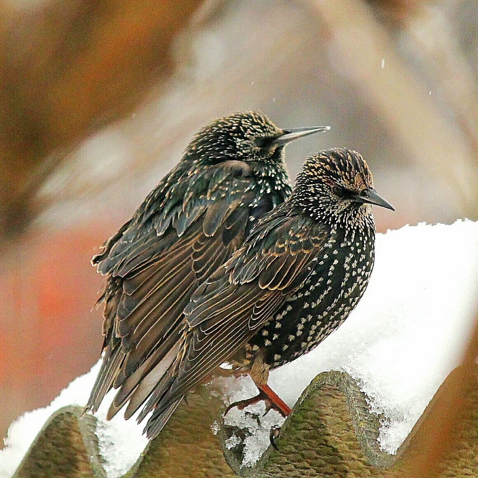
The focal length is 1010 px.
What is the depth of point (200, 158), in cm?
51.1
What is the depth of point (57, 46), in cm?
42.8
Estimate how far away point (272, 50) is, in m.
0.532
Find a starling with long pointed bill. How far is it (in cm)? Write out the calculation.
Location: (183, 248)
Edge pixels: (87, 408), (262, 116)
Size in pixels = sqrt((262 - 87)**2 + (408 - 116)**2) = 340 px
Physical size ~ 16.8 cm
Depth = focal length * physical size / size in pixels = 1010 * 16.8 / 340 = 49.9 cm
